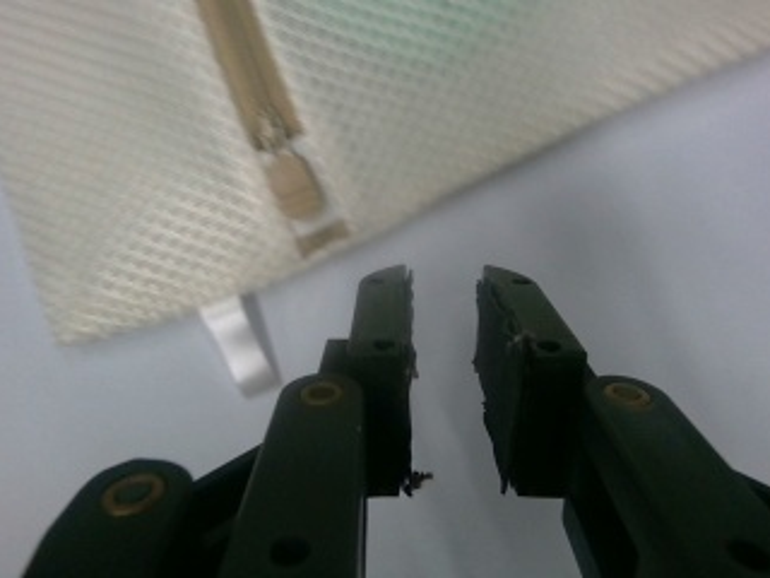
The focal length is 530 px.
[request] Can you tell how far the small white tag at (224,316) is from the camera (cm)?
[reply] About 15.0 cm
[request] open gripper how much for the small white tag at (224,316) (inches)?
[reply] About 0.4 in
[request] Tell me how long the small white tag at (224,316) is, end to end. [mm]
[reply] About 27 mm
